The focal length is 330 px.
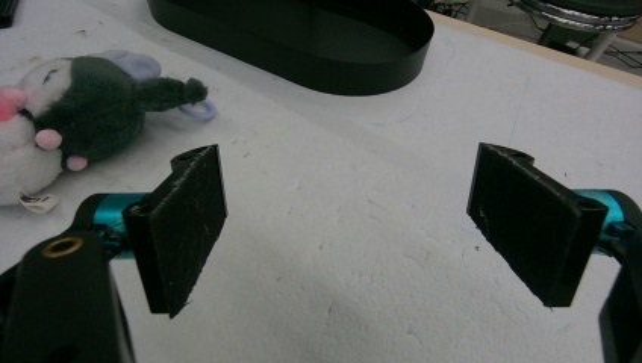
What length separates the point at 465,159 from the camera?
8.87 inches

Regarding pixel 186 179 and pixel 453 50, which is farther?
pixel 453 50

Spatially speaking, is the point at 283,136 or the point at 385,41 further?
the point at 385,41

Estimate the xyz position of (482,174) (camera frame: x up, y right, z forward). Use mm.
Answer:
(2, 51, 103)

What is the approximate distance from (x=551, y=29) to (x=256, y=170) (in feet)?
3.508

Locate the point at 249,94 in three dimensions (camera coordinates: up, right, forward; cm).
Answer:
(6.7, -5.5, 25.5)

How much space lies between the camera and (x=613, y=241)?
0.075 m

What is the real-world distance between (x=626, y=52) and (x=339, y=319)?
237.5 centimetres

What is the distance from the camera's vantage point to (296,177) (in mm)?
204

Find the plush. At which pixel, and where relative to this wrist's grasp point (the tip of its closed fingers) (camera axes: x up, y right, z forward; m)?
(84, 114), offset (0.042, -0.132, 0.058)

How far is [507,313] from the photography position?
158mm

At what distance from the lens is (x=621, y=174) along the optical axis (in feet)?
0.742

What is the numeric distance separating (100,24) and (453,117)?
33.0 cm

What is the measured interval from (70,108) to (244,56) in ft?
0.479

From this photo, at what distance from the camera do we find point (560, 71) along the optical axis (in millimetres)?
311

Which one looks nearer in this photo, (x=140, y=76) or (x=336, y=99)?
(x=140, y=76)

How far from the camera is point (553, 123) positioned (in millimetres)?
259

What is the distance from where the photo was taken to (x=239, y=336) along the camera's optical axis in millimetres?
144
